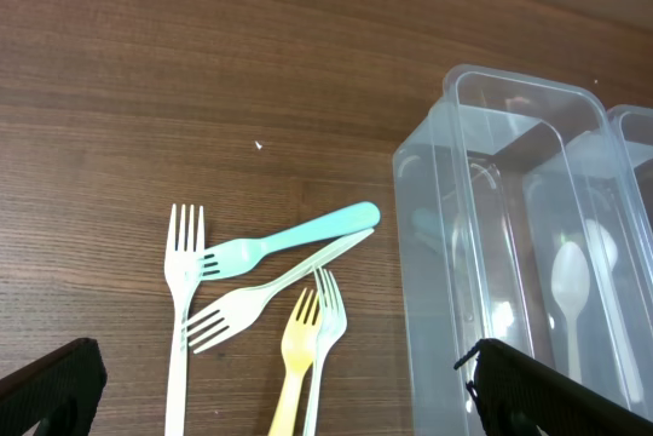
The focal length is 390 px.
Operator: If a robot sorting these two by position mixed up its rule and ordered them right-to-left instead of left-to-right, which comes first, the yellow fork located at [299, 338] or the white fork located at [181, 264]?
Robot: The yellow fork
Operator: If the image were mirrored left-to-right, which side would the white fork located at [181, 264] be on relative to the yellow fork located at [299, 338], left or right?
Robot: Right
